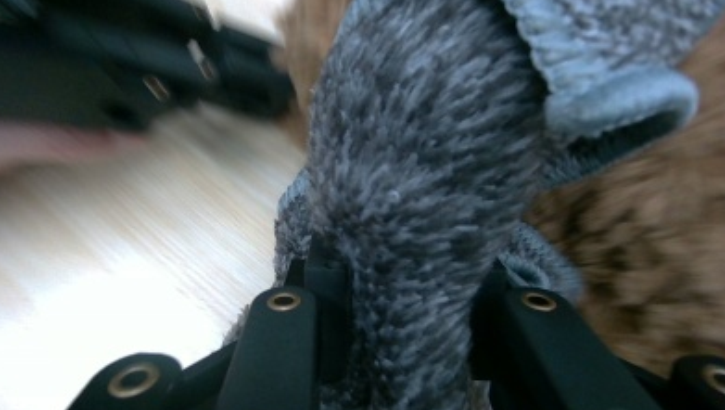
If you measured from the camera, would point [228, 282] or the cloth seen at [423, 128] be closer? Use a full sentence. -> The nearer to the camera, of point [228, 282] and the cloth seen at [423, 128], is the cloth seen at [423, 128].
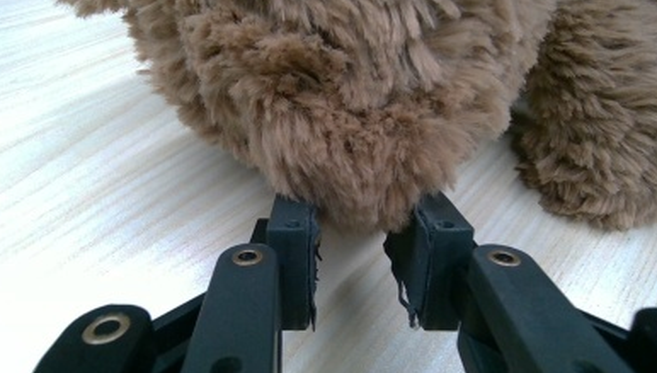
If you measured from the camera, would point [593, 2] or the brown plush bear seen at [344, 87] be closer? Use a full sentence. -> The nearer to the camera, of point [593, 2] and the brown plush bear seen at [344, 87], is the brown plush bear seen at [344, 87].
